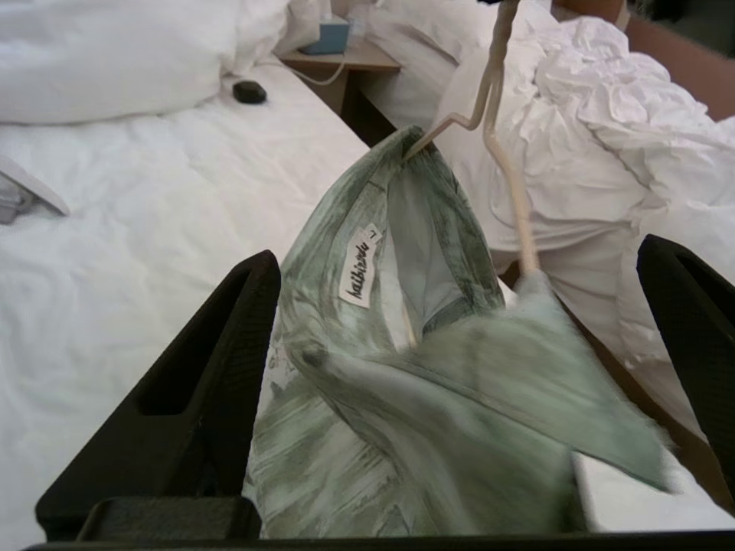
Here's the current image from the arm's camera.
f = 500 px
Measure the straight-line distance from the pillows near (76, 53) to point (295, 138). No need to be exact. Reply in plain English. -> Best guess: 0.32 m.
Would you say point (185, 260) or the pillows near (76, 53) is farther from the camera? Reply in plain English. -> The pillows near (76, 53) is more distant.
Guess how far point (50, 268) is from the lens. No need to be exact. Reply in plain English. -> 0.55 m or so.
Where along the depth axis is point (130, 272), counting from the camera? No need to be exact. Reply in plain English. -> 0.57 m or so.
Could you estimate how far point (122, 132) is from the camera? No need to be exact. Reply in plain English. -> 0.78 m or so.
